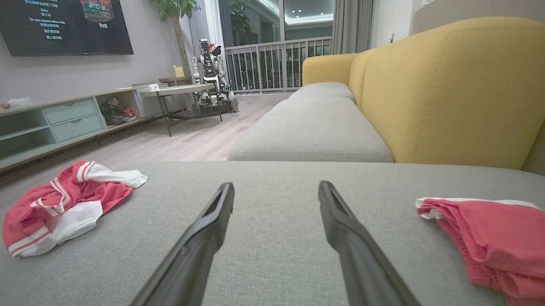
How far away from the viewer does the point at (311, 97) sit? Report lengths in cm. 147 centimetres
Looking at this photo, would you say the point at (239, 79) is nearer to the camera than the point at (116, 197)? no
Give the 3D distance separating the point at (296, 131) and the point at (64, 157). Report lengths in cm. 232 centimetres
